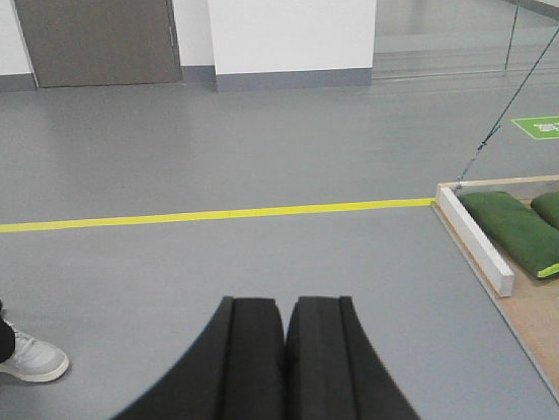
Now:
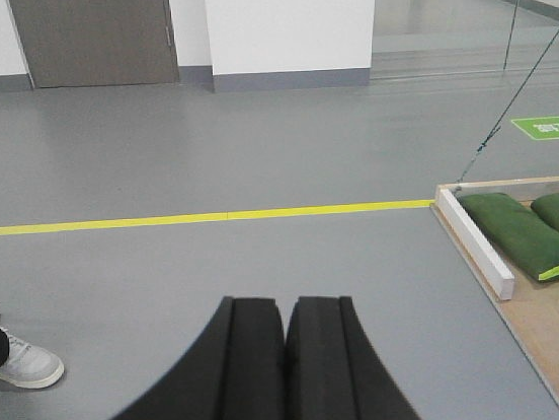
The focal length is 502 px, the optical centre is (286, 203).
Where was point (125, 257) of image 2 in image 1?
[128, 254]
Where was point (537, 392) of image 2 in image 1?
[535, 386]
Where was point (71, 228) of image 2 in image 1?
[75, 226]
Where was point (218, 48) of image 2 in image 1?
[220, 48]
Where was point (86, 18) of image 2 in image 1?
[90, 19]
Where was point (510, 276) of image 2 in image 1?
[510, 273]
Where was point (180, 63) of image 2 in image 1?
[183, 63]
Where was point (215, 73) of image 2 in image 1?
[217, 73]
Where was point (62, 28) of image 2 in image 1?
[66, 29]
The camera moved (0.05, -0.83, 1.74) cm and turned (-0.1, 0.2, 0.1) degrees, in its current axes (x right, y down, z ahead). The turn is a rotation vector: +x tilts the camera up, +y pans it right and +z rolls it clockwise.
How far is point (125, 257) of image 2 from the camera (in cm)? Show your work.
In image 1: (128, 254)
Lens distortion: small
With the camera's turn undone = (128, 254) rotated by (0.1, -0.2, -0.1) degrees = (126, 253)
Parallax in y = 253 - 257 = -4 px, too small to triangulate
Depth by eye ≈ 165.8 cm
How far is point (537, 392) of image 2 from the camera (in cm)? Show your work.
In image 1: (535, 386)
Lens distortion: small
With the camera's turn undone = (535, 386) rotated by (0.1, -0.2, -0.1) degrees = (533, 384)
Parallax in y = 384 - 392 = -8 px, too small to triangulate
Depth by eye ≈ 114.9 cm
